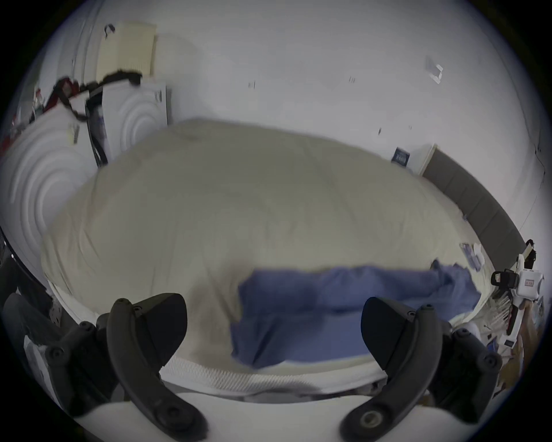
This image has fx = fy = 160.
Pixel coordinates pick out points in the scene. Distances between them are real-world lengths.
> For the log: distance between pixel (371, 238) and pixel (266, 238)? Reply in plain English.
25.2 centimeters
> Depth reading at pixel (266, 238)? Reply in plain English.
The camera is 29.4 centimeters from pixel (266, 238).
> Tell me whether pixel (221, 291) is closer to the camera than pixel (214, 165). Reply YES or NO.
YES
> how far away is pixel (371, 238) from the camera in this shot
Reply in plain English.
The camera is 34.6 centimeters from pixel (371, 238).
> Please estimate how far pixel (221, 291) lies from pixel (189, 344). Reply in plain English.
That's roughly 8.9 centimeters.
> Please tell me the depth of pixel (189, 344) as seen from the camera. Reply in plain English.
It's 14.9 centimeters away.
